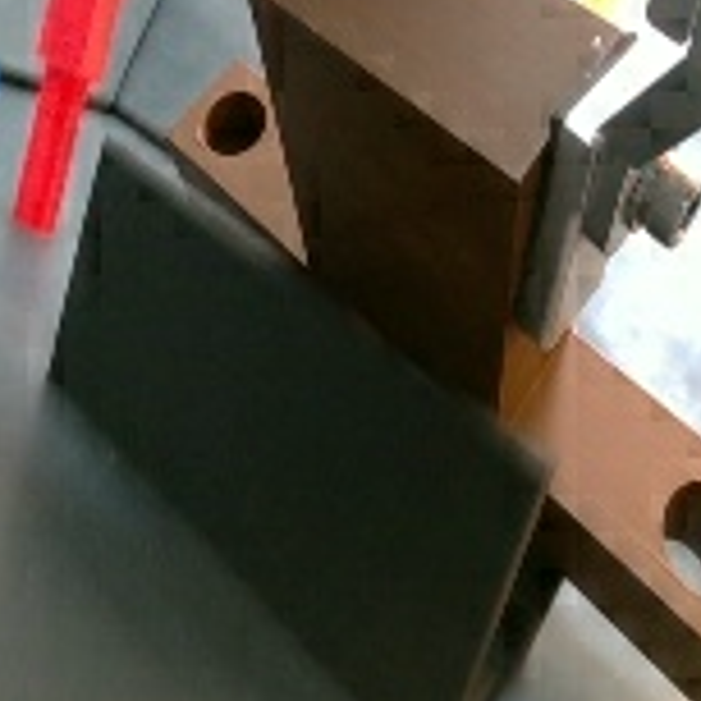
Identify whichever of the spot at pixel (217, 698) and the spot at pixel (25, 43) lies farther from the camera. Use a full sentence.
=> Depth comparison of the spot at pixel (217, 698) and the spot at pixel (25, 43): the farther is the spot at pixel (25, 43).
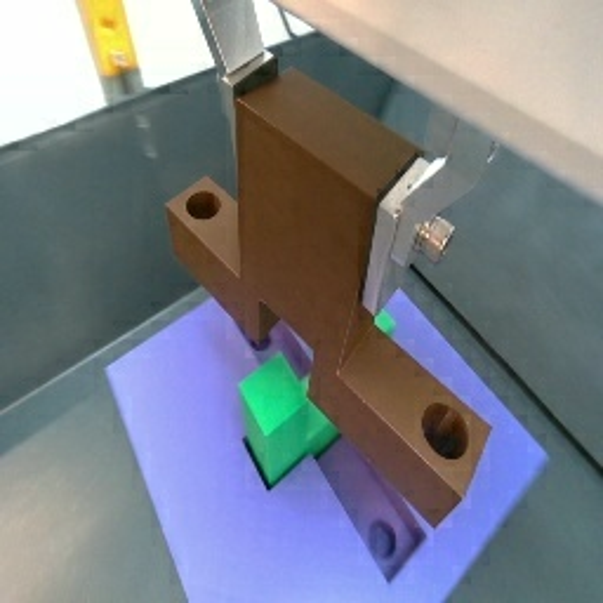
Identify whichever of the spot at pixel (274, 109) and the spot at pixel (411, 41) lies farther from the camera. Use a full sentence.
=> Depth comparison of the spot at pixel (274, 109) and the spot at pixel (411, 41): the farther is the spot at pixel (274, 109).
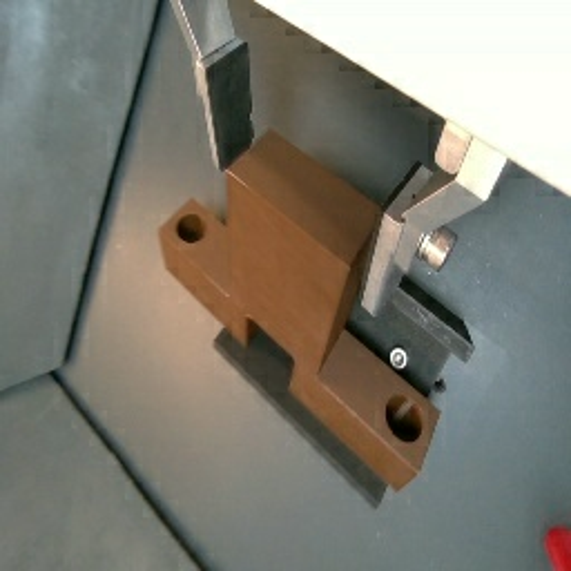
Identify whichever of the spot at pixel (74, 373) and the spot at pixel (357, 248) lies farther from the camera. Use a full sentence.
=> Depth comparison of the spot at pixel (74, 373) and the spot at pixel (357, 248): the farther is the spot at pixel (74, 373).
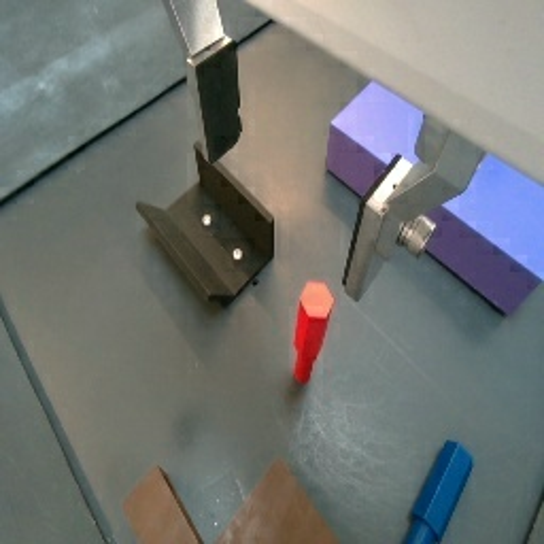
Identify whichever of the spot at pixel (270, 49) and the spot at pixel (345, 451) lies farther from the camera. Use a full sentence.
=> Depth comparison of the spot at pixel (270, 49) and the spot at pixel (345, 451): the farther is the spot at pixel (270, 49).
